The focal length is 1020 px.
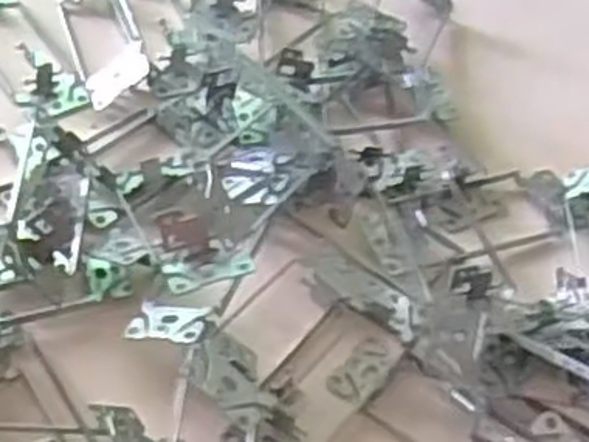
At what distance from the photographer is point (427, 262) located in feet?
1.482

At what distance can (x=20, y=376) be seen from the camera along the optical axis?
15.15 inches

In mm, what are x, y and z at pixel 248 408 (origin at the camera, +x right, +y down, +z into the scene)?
(-16, 67, 366)

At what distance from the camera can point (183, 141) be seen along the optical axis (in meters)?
0.478

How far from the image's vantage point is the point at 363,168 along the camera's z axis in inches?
18.88

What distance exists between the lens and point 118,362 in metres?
0.396

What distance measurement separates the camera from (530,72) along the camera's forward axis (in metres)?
0.559

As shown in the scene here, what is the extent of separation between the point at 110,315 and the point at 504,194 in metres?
0.193

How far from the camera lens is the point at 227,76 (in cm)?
48.0

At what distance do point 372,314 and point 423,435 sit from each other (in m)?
0.055

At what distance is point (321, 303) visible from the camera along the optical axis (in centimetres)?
43.5

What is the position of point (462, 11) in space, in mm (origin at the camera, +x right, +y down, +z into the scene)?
(88, -113, 580)

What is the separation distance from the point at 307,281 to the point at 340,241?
3.0 cm

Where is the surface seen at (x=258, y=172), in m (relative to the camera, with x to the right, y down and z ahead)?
(-0.017, -0.021, 0.455)

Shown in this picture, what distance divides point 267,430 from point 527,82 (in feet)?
0.826

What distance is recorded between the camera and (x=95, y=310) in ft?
1.343

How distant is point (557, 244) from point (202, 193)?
0.160 metres
